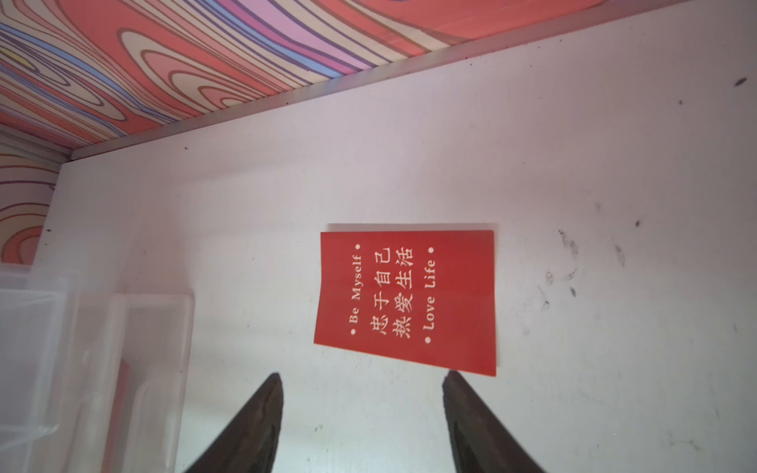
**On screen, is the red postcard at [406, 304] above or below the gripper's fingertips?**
The red postcard at [406, 304] appears above the gripper's fingertips in the photo.

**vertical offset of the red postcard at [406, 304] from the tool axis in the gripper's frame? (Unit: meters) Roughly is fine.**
It's 0.05m down.

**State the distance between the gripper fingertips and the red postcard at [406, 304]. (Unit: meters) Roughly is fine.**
About 0.12m straight-line.

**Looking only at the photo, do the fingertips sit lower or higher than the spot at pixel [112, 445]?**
In the photo, the fingertips appear higher than the spot at pixel [112, 445].

